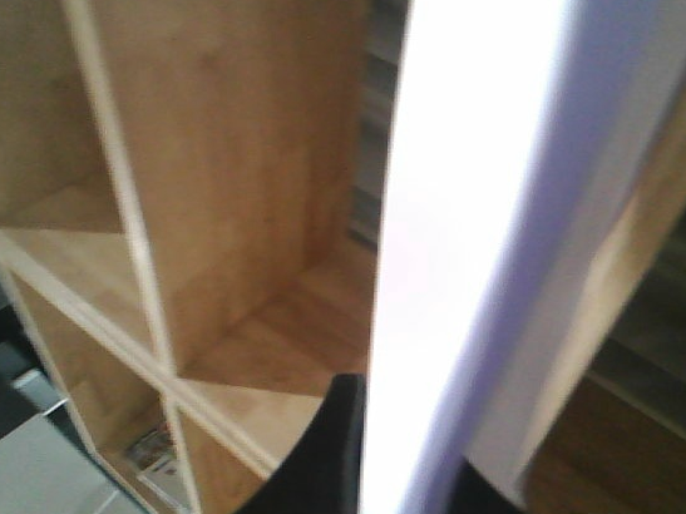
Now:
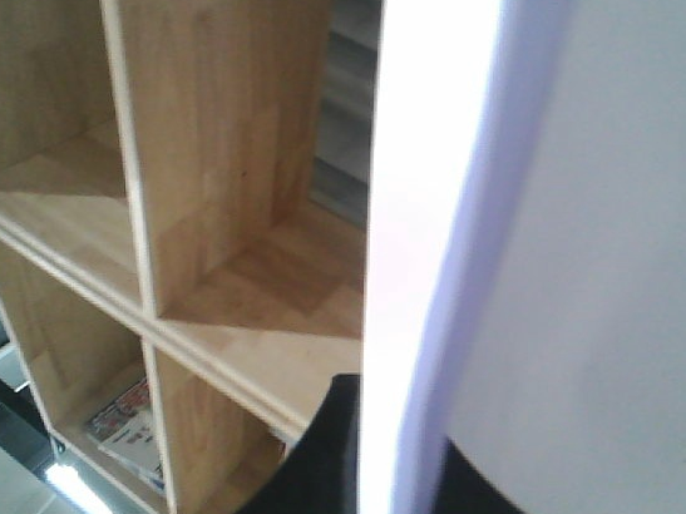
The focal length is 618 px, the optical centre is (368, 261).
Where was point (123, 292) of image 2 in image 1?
[144, 344]
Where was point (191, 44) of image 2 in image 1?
[197, 91]
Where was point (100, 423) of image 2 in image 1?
[142, 449]
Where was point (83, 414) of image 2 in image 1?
[125, 439]
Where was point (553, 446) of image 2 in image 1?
out of view
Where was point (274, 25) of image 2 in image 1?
[298, 60]
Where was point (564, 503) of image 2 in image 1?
out of view
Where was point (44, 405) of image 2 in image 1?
[87, 429]
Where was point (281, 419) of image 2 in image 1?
hidden
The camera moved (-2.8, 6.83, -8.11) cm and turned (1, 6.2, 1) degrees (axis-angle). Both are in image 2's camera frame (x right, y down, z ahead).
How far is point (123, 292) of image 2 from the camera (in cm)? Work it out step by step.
Match in image 1: (144, 344)
Lens distortion: small
Without the rotation = (144, 344) rotated by (-1, -6.2, -1) degrees = (66, 364)
Parallax in y = 364 - 292 = 72 px
Pixels from centre = 364 - 261 = 103 px
Depth = (focal length * move down - pixels from centre * move ahead) / parallax = (618 * 6.83 - 103 * (-8.11)) / 72 = (4220.94 - (-835.33)) / 72 = 5056.27 / 72 = 70.2 cm
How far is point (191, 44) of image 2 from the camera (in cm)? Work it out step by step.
Match in image 1: (197, 91)
Lens distortion: small
Without the rotation = (197, 91) rotated by (-1, -6.2, -1) degrees = (120, 100)
Parallax in x = 120 - 191 = -71 px
Pixels from centre = 120 - 368 = -248 px
Depth = (focal length * move right - pixels from centre * move ahead) / parallax = (618 * (-2.8) - (-248) * (-8.11)) / (-71) = (-1730.4 - 2011.28) / (-71) = -3741.68 / (-71) = 52.7 cm
